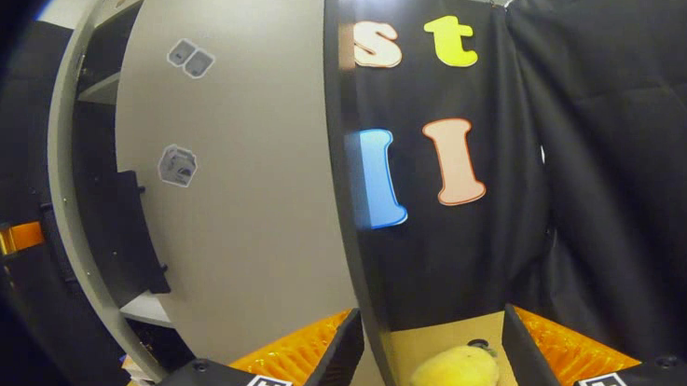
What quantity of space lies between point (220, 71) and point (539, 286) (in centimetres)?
115.5

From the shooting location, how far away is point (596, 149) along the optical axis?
0.594 metres

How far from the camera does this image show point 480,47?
942 mm

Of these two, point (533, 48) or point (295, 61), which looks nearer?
point (295, 61)

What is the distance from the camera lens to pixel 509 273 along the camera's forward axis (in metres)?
0.889

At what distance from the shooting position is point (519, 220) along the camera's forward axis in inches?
34.57

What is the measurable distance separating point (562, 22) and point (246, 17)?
0.920m

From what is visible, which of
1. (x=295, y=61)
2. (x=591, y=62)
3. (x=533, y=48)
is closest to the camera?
(x=295, y=61)

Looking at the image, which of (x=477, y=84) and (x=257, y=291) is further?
(x=477, y=84)

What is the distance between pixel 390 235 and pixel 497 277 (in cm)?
44.0

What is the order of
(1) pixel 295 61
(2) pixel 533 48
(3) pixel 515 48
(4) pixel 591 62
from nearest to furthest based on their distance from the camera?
(1) pixel 295 61 → (4) pixel 591 62 → (2) pixel 533 48 → (3) pixel 515 48

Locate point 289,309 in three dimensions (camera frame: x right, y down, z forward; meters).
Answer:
(-0.073, 0.154, 0.329)

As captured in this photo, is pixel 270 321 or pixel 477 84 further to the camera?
pixel 477 84

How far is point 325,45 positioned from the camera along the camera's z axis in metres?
0.289

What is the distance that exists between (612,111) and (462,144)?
1.648 ft

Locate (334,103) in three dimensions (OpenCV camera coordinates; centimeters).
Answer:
(-1.4, -10.6, 30.0)

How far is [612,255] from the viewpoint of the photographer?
1.793 ft

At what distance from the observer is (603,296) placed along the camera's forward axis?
1.921ft

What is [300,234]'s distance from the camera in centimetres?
31.8

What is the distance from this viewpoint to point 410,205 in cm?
89.2

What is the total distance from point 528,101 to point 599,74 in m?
0.374

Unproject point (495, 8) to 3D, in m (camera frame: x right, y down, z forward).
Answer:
(0.595, -0.941, 0.947)

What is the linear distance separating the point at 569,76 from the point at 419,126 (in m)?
0.521
